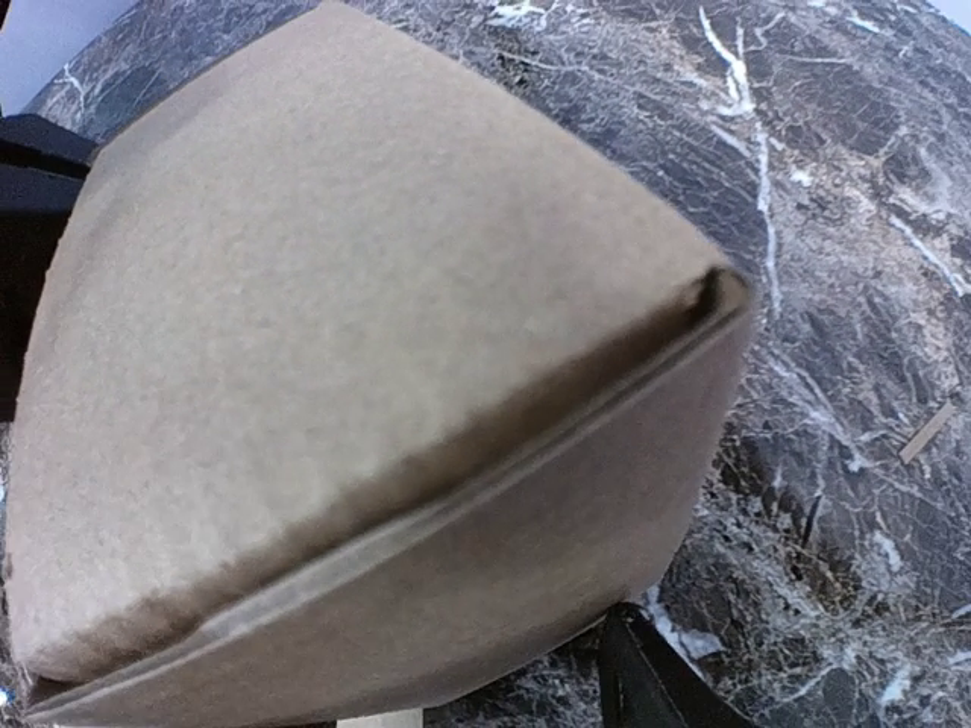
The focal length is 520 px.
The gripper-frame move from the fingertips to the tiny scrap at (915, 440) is one hundred forty-five millimetres to the right, eleven millimetres up and forty-one millimetres forward.
